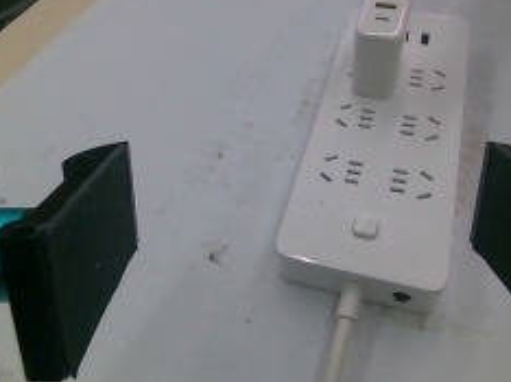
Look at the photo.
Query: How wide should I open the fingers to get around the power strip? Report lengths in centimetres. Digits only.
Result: 8.5
